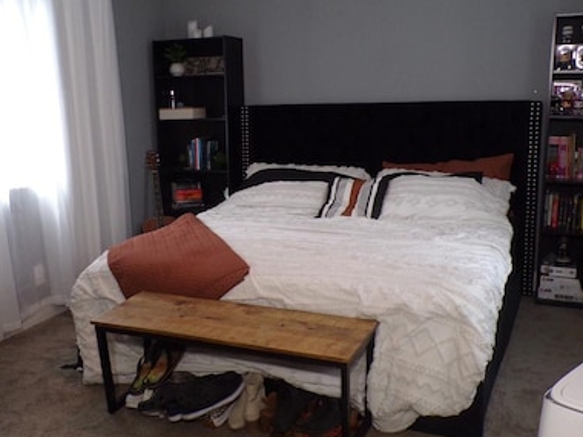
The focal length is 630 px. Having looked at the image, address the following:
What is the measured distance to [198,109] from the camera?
4642 mm

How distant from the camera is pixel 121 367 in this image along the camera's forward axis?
9.35ft

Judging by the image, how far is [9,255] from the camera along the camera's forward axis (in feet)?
11.5

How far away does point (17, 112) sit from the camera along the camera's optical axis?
3526mm

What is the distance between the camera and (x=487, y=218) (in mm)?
3463

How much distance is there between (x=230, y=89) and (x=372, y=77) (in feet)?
3.32

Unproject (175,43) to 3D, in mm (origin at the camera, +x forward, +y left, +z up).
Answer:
(4595, 853, 1285)

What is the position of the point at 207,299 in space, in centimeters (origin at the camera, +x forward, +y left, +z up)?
(268, 36, -35)

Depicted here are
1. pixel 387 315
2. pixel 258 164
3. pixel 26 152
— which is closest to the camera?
pixel 387 315

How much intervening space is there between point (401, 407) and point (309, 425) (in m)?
0.36

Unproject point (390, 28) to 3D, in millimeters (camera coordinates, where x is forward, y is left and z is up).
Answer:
(4231, -655, 1265)

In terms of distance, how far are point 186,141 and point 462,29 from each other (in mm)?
2175

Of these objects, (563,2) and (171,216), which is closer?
(563,2)

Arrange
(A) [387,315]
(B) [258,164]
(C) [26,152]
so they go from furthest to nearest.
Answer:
1. (B) [258,164]
2. (C) [26,152]
3. (A) [387,315]

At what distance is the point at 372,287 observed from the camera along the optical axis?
8.24ft

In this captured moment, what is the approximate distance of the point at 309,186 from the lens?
4.03m

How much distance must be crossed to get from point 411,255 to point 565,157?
1.52 metres

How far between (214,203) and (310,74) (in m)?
1.22

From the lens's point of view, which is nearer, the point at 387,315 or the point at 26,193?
the point at 387,315

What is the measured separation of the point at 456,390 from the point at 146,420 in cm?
125

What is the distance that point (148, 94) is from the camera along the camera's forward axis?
4.73 m

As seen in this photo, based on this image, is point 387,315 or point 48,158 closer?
point 387,315

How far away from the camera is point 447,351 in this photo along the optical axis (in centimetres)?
235
